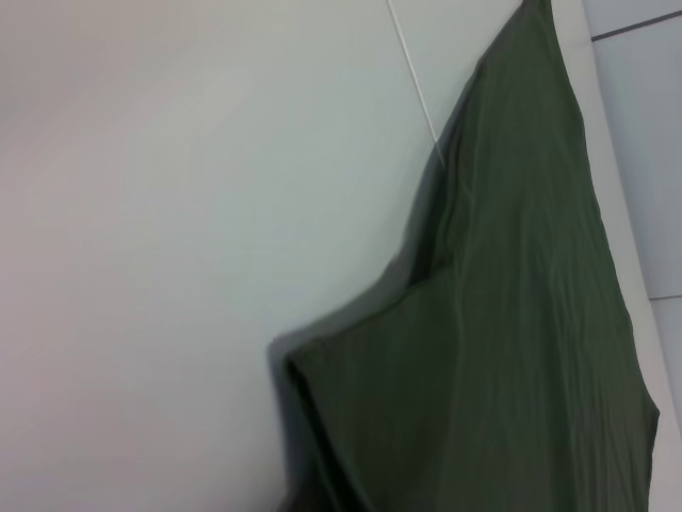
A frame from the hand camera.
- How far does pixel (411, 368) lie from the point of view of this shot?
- roughly 24.7 cm
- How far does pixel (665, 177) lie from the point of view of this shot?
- roughly 83.9 cm
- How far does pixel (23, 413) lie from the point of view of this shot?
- roughly 12.4 cm
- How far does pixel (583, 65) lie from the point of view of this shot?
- roughly 72.8 cm
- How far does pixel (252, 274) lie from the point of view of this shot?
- roughly 18.7 cm
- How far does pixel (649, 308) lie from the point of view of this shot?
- roughly 91.4 cm
